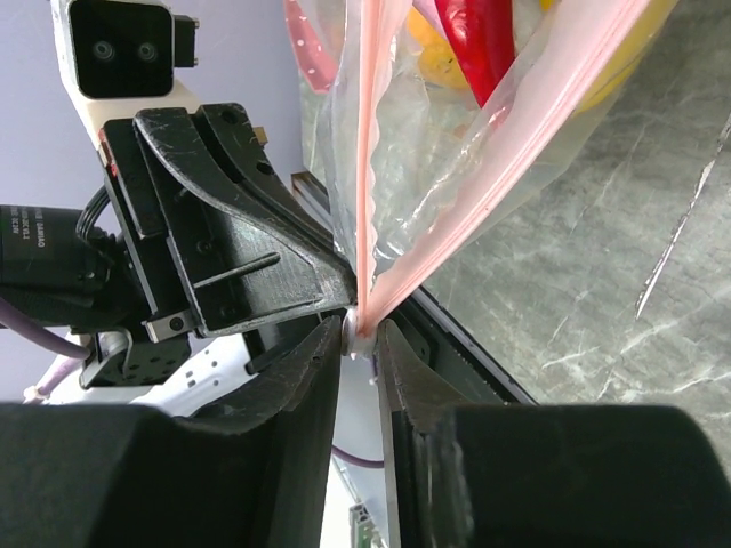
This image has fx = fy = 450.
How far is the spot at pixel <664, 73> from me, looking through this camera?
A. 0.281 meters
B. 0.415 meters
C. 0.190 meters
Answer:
C. 0.190 meters
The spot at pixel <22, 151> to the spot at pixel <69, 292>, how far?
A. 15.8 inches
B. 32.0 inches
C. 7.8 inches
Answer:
A. 15.8 inches
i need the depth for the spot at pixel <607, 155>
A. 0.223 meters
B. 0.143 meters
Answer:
A. 0.223 meters
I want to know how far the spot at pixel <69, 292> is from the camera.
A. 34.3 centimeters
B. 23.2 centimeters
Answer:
B. 23.2 centimeters
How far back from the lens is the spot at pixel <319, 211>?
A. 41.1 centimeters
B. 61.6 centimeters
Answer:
B. 61.6 centimeters
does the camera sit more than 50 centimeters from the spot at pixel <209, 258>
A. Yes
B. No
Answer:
B. No
